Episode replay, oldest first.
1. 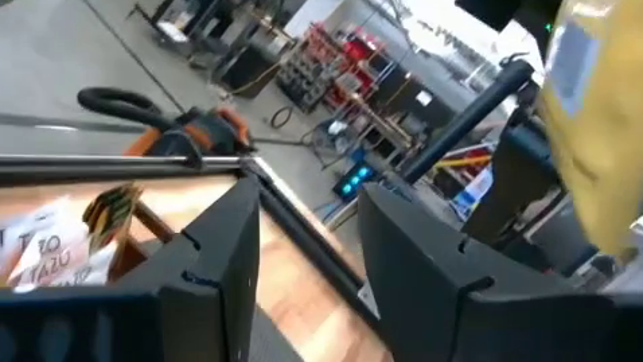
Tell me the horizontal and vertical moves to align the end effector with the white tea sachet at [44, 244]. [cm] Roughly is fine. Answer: Left 15 centimeters; down 10 centimeters
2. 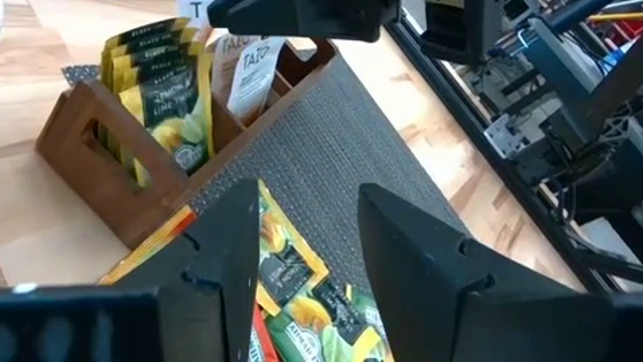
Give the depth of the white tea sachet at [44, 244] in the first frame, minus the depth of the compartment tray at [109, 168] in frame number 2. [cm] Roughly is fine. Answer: 5 centimeters
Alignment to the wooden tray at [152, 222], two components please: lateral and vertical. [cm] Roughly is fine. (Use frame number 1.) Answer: Left 12 centimeters; down 16 centimeters
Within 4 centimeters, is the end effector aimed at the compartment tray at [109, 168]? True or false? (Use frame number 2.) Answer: False
